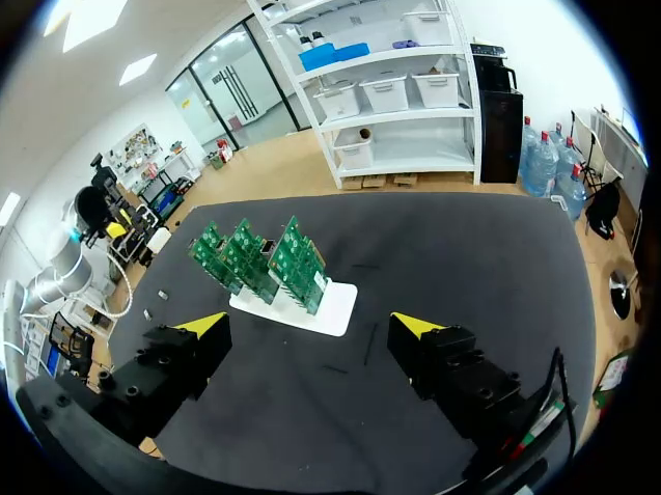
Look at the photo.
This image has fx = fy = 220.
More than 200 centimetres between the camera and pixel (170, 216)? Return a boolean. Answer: true
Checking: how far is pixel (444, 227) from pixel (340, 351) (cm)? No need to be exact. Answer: around 25 centimetres
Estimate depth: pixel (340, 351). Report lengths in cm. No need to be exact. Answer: around 26 centimetres
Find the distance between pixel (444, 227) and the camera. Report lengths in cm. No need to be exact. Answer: around 33 centimetres
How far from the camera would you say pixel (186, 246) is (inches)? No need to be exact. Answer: around 23 inches
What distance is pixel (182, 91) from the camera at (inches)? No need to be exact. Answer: around 110 inches
